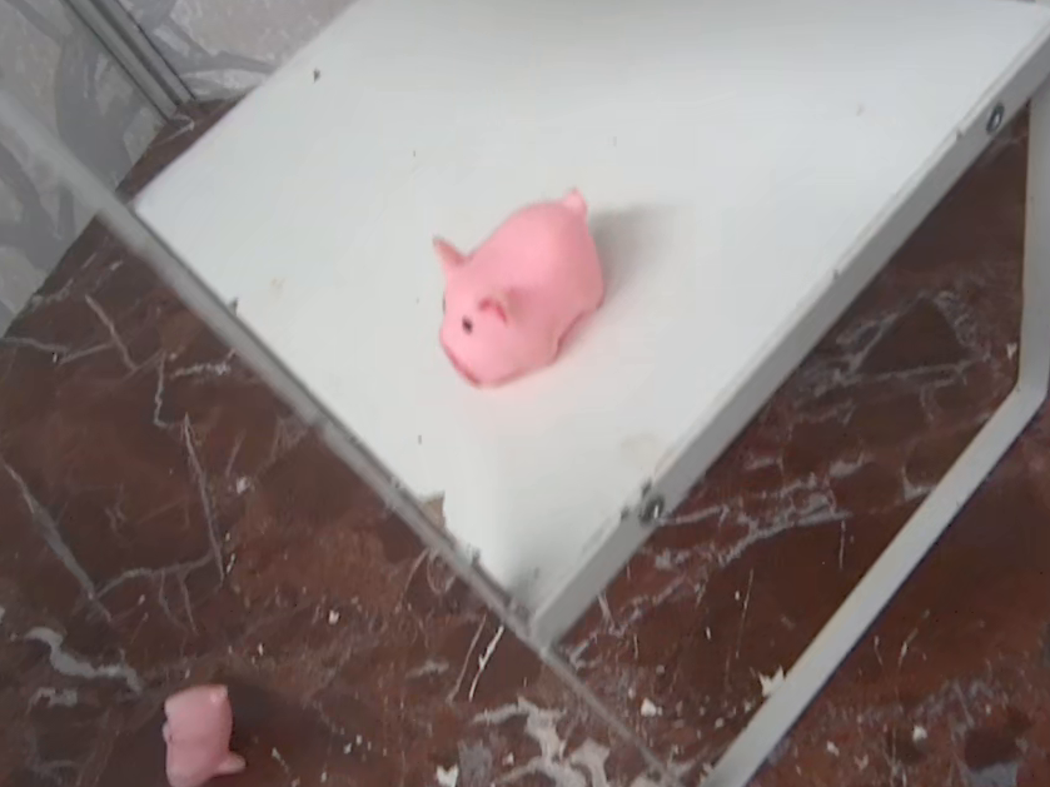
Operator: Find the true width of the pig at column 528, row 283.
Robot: 4.1 centimeters or so.
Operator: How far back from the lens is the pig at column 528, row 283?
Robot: Approximately 20.2 centimeters.
